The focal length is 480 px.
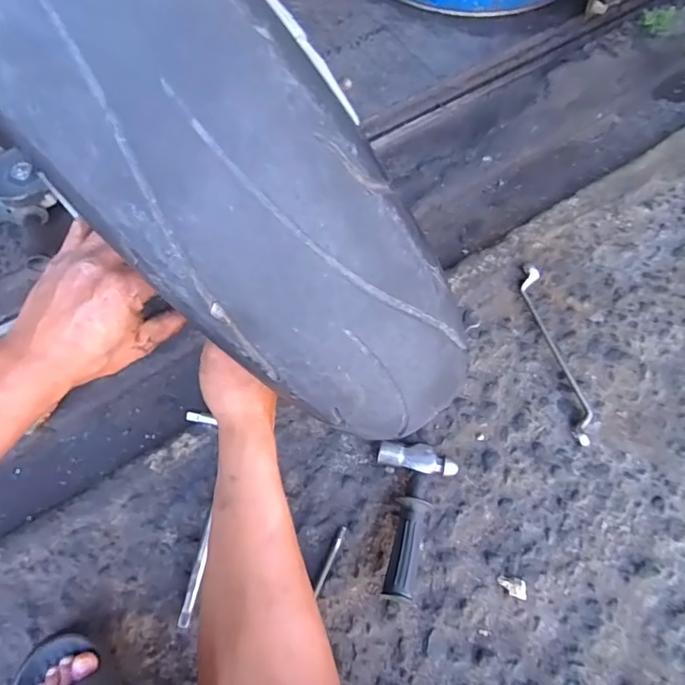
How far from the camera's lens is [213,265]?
0.715 feet

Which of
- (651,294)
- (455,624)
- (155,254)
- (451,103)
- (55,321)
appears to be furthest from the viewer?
(451,103)

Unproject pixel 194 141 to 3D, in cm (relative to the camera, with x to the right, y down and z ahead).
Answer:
(-6.2, -8.4, 19.9)

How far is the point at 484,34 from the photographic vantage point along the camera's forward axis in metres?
0.94

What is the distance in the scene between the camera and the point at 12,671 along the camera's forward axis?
1.862 ft

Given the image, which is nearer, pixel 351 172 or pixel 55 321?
pixel 351 172

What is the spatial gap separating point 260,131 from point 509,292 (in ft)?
2.08

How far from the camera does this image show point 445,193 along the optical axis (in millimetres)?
844

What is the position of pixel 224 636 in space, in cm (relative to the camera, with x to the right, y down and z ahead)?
(-7.8, 19.5, 31.7)

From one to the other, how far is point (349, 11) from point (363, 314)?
0.96m

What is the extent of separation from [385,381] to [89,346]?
0.674 ft

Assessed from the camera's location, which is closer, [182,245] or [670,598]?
[182,245]

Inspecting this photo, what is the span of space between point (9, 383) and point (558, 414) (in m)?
0.64

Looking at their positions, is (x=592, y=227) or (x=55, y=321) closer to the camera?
(x=55, y=321)

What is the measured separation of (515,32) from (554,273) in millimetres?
543

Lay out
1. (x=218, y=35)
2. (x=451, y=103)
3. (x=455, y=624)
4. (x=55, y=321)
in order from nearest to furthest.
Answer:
1. (x=218, y=35)
2. (x=55, y=321)
3. (x=455, y=624)
4. (x=451, y=103)

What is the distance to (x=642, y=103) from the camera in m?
0.92

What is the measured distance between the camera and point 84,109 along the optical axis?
194 millimetres

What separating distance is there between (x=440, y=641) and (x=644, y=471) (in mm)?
352

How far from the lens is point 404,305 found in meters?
0.27

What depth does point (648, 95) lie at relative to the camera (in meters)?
0.94

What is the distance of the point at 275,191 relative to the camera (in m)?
0.21

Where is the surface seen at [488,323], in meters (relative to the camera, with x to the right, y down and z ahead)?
(0.226, -0.029, 0.738)
